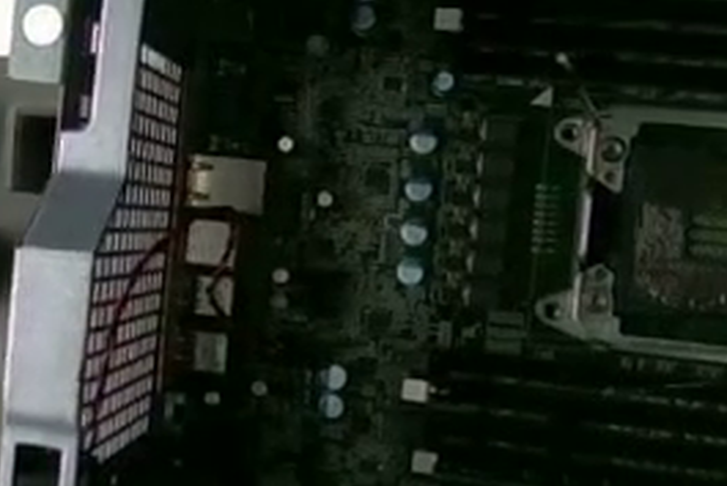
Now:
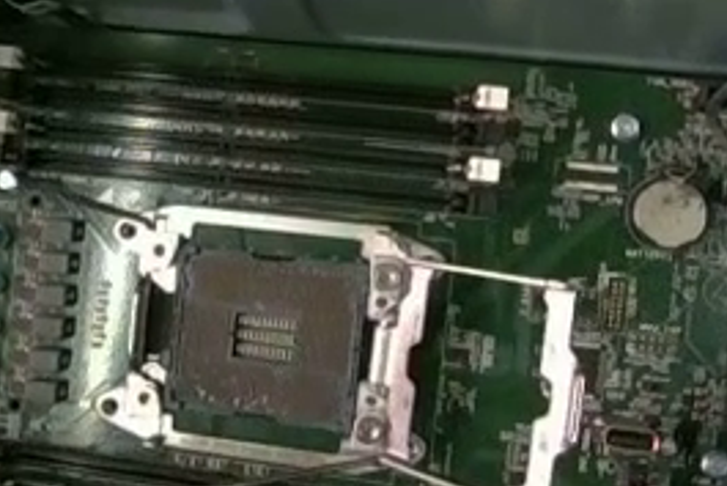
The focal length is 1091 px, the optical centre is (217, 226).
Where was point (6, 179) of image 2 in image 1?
[445, 81]
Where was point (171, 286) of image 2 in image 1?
[618, 187]
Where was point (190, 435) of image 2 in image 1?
[640, 337]
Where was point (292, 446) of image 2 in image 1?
out of view
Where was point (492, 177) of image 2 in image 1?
out of view
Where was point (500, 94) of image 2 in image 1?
out of view
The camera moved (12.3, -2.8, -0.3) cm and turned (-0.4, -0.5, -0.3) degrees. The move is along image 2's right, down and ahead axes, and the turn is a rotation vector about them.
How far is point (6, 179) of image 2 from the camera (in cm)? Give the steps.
Match in image 1: (445, 81)
Lens distortion: small
Corrected for the turn = (445, 81) rotated by (0.4, 0.5, 0.3) degrees = (456, 74)
Disparity in x = 456 - 6 = 450 px
Pixels from centre = 456 - 217 = 239 px
Depth = (focal length * move right - pixels from centre * move ahead) / disparity = (1091 * 12.3 - 239 * (-0.3)) / 450 = (13419.3 - (-71.7)) / 450 = 13491 / 450 = 30.0 cm
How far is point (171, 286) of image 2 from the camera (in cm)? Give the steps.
Match in image 1: (618, 187)
Lens distortion: small
Corrected for the turn = (618, 187) rotated by (0.4, 0.5, 0.3) degrees = (629, 181)
Disparity in x = 629 - 171 = 458 px
Pixels from centre = 629 - 217 = 412 px
Depth = (focal length * move right - pixels from centre * move ahead) / disparity = (1091 * 12.3 - 412 * (-0.3)) / 458 = (13419.3 - (-123.6)) / 458 = 13542.9 / 458 = 29.6 cm
